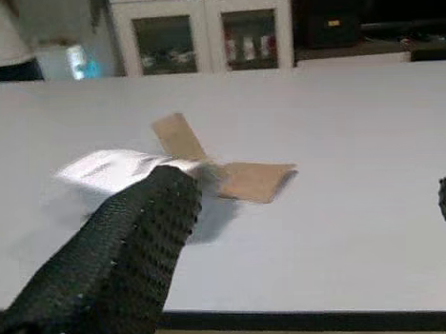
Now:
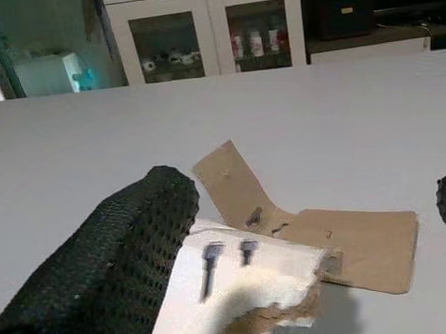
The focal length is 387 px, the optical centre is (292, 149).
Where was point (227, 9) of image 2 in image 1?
[222, 14]
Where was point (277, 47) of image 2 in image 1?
[267, 52]
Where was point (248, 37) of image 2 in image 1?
[242, 42]
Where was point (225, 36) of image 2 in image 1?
[219, 39]
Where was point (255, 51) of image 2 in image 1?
[247, 55]
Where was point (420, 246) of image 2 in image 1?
[293, 182]
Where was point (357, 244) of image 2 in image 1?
[252, 178]
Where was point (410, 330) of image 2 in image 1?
[262, 219]
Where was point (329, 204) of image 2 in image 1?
[245, 157]
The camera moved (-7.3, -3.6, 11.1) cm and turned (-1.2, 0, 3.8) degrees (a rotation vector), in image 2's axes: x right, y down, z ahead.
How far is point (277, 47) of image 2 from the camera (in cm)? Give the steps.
Match in image 1: (267, 52)
Lens distortion: small
Corrected for the turn = (267, 52) rotated by (1.2, 0, -3.8) degrees = (260, 45)
Parallax in x = 260 − 277 = -17 px
Pixels from centre = 260 − 292 = -32 px
Depth = (focal length × move right − pixels from centre × move ahead) / parallax = (387 × (-7.3) − (-32) × 11.1) / (-17) = (-2825.1 − (-355.2)) / (-17) = -2469.9 / (-17) = 145.3 cm
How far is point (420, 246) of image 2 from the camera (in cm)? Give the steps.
Match in image 1: (293, 182)
Lens distortion: small
Corrected for the turn = (293, 182) rotated by (1.2, 0, -3.8) degrees = (295, 174)
Parallax in x = 295 − 420 = -125 px
Pixels from centre = 295 − 292 = 3 px
Depth = (focal length × move right − pixels from centre × move ahead) / parallax = (387 × (-7.3) − 3 × 11.1) / (-125) = (-2825.1 − 33.3) / (-125) = -2858.4 / (-125) = 22.9 cm
